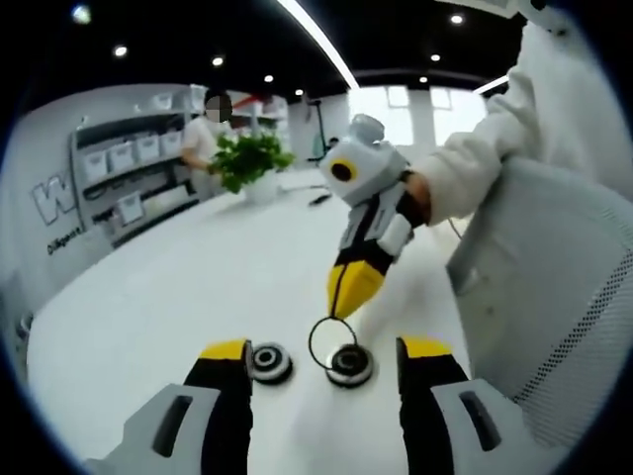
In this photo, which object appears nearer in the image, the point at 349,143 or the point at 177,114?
the point at 349,143

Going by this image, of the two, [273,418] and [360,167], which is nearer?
[273,418]

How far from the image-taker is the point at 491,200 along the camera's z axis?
0.217 metres

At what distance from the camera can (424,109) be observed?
3731 millimetres

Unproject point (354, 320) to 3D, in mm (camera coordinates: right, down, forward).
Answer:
(38, 88, 226)

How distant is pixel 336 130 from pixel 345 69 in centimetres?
152.9

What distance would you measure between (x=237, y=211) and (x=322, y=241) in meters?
0.491

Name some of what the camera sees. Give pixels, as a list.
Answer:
- rubber ring [314, 341]

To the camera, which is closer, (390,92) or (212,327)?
(212,327)

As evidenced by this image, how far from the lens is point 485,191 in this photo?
0.205 meters

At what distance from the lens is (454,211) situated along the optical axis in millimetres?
219

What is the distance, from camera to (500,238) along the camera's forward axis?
19.9 cm

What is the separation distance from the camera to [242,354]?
8.5 cm

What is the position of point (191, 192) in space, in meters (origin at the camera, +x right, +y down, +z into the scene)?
(-1.650, -0.640, 2.250)

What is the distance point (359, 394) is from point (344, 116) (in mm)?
5093

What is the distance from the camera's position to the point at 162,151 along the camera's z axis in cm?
157.2

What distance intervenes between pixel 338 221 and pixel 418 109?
4.982 meters

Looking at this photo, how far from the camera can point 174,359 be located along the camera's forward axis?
0.177 metres
